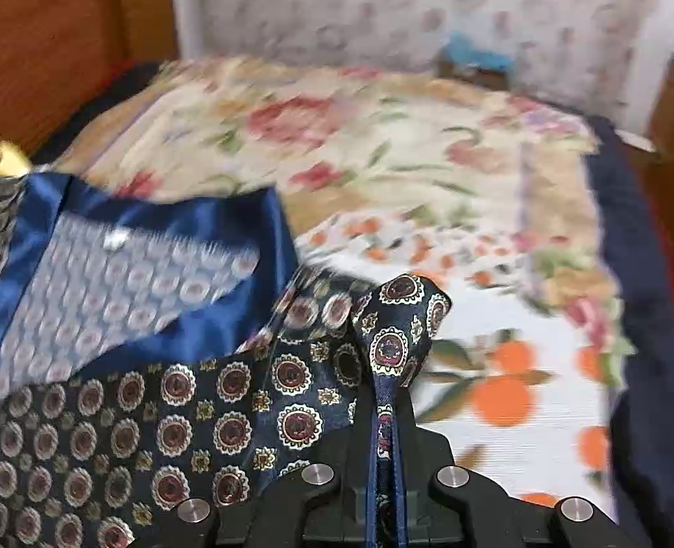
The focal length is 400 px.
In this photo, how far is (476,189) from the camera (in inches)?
28.22

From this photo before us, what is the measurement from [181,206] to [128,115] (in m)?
0.93

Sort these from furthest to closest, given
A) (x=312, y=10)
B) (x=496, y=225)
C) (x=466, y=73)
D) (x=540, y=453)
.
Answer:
(x=312, y=10)
(x=466, y=73)
(x=496, y=225)
(x=540, y=453)

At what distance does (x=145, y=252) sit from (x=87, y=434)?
108mm

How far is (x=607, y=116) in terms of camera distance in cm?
146.1

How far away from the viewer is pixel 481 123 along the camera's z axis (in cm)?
91.4

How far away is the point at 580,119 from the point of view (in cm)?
98.2

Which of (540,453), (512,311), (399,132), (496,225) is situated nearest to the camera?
(540,453)

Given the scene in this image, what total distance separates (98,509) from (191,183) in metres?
0.72

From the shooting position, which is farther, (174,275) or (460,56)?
(460,56)

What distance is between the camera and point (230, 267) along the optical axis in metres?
0.20

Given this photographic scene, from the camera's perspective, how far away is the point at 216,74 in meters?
1.12

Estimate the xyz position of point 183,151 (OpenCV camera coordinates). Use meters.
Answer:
(-0.356, -0.280, 0.841)

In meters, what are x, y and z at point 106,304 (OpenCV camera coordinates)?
(-0.123, 0.015, 0.185)

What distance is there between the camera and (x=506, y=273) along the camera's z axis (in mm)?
545

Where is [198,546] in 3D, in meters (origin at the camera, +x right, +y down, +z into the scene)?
(-0.026, 0.048, 0.056)

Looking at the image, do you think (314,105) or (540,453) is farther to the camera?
(314,105)

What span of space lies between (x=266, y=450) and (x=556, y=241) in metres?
0.64

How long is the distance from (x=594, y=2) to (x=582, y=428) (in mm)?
1861

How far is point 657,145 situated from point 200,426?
2.04 meters

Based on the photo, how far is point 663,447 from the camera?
33.5 centimetres

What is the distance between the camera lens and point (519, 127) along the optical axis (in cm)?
90.9

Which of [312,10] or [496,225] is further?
[312,10]
